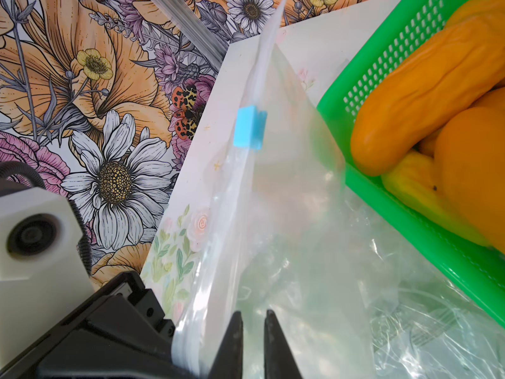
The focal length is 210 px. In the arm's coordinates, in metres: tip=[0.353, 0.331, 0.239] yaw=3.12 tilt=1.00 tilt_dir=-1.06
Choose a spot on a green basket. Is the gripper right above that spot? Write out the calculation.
Green basket: pixel (494, 287)
Going straight down, the gripper lands at: (364, 295)
Offset right in the image ~ 0.100 m
Offset up in the image ~ 0.012 m
Image right, in the arm's axes = (cos(yaw), sin(yaw)) = (cos(3.12), sin(3.12)) = (-1.000, 0.022)
Image up, in the arm's axes = (-sin(yaw), cos(yaw)) = (-0.022, -1.000)
Move = offset right * image right + offset up * image up = 0.100 * (-1.000, 0.022) + 0.012 * (-0.022, -1.000) = (-0.100, -0.010) m
Goal = tip + move = (0.353, 0.331) + (-0.100, -0.010) = (0.253, 0.321) m
Distance to move = sqrt((-0.100)**2 + (-0.010)**2) = 0.100 m
Lined up (within 0.02 m)? 0.100 >= 0.02, so no
